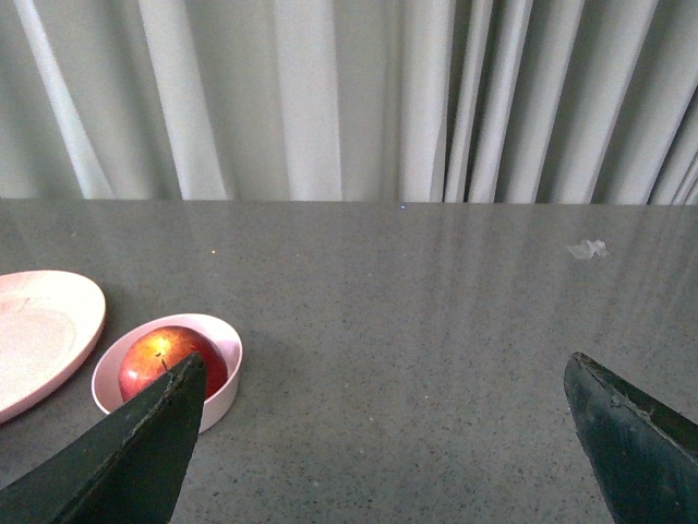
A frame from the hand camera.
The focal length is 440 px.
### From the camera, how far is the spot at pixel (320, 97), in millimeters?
roughly 622 millimeters

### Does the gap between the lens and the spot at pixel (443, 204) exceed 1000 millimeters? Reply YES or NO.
NO

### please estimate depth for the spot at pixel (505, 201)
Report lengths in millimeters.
roughly 716 millimeters

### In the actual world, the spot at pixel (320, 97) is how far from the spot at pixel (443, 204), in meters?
roughly 0.264 meters

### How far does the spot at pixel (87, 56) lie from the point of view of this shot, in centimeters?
roughly 61.0 centimeters

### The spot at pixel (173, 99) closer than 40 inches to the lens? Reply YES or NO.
YES

